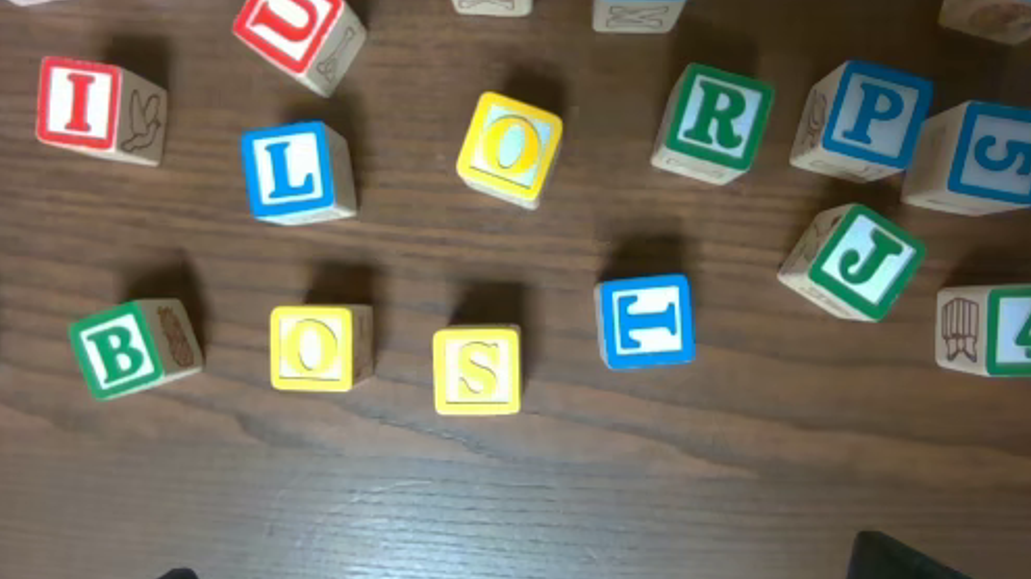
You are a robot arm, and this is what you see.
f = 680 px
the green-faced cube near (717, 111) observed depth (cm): 22
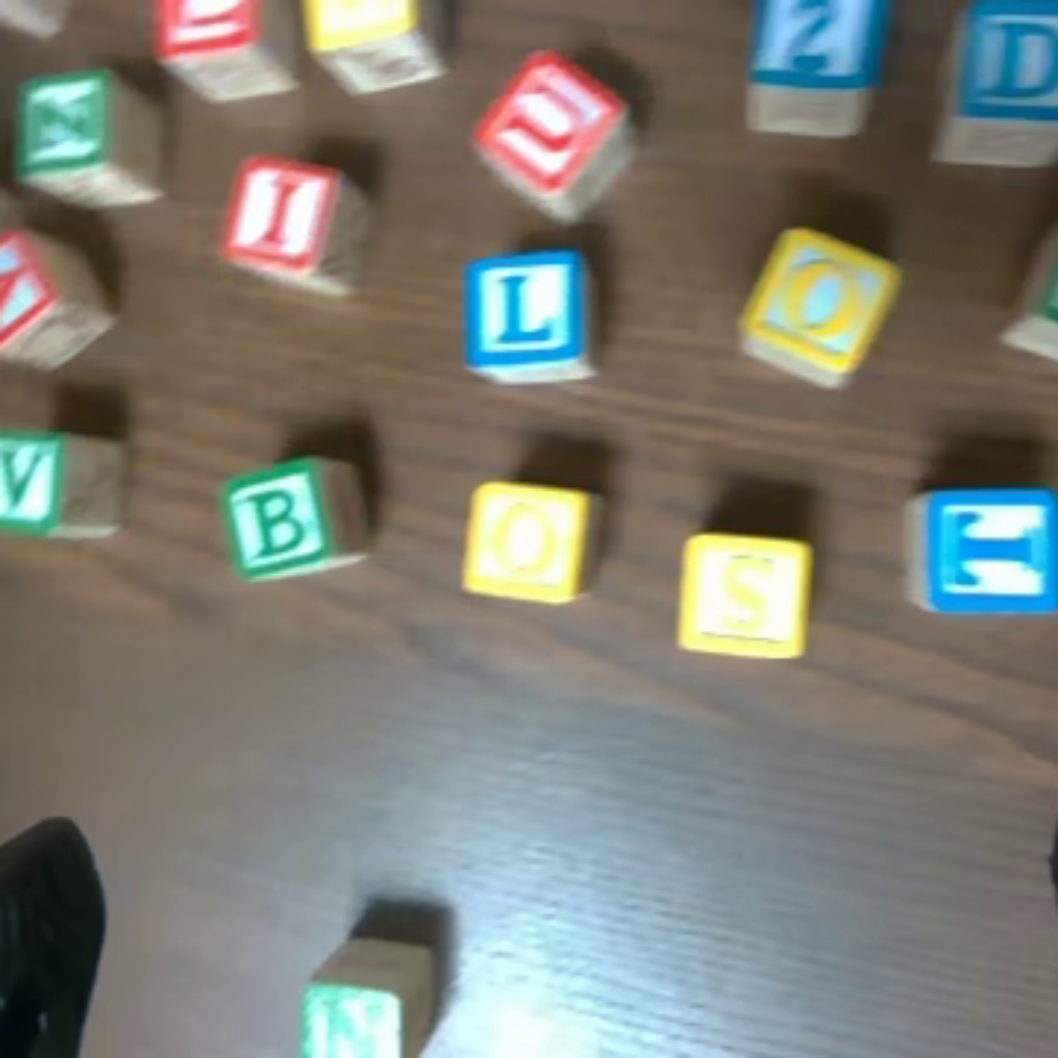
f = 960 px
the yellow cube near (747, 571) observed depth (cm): 25
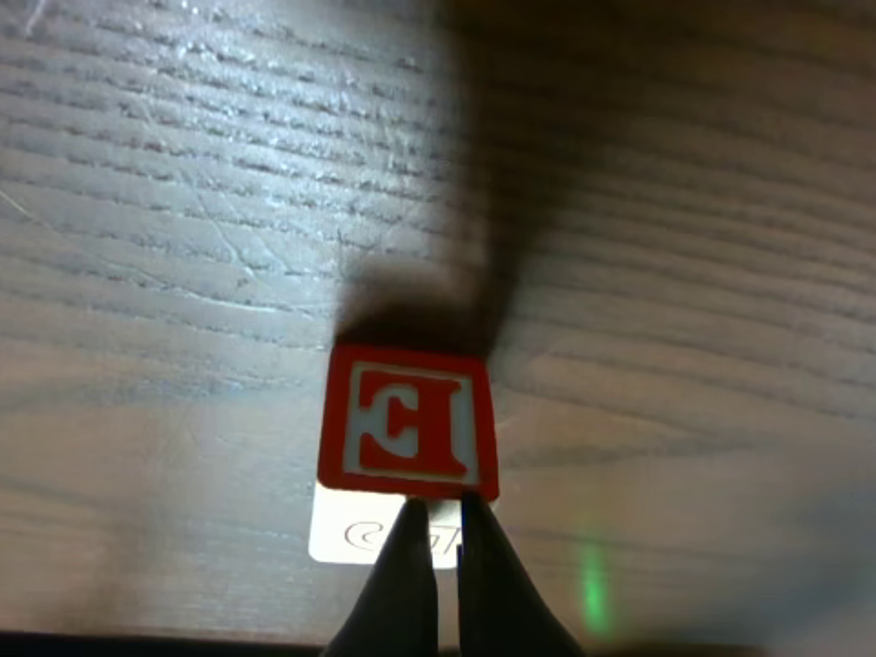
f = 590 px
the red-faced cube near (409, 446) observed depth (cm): 10
